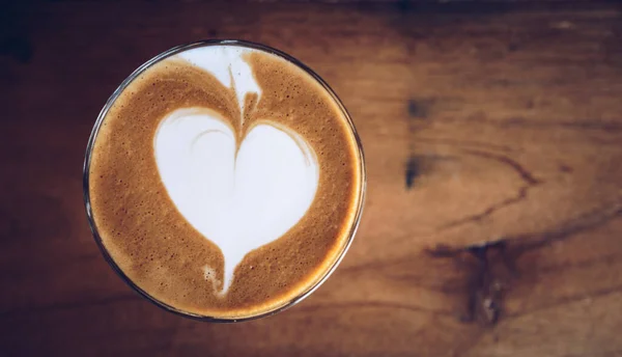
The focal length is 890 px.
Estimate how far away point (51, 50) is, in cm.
29.7
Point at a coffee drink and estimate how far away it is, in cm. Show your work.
Location: (224, 181)
Edge pixels: (97, 120), (348, 241)
Size in the image = sqrt((348 - 97)**2 + (241 - 120)**2) = 279 px
Physical size ~ 8.4 cm
Depth = focal length * physical size / size in the image = 890 * 8.4 / 279 = 26.8 cm
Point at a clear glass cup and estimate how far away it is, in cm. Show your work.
Location: (95, 135)
Edge pixels: (104, 108), (344, 253)
Size in the image = sqrt((344 - 104)**2 + (253 - 108)**2) = 280 px
Physical size ~ 8.4 cm
Depth = focal length * physical size / size in the image = 890 * 8.4 / 280 = 26.7 cm
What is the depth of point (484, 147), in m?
0.300
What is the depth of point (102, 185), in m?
0.268
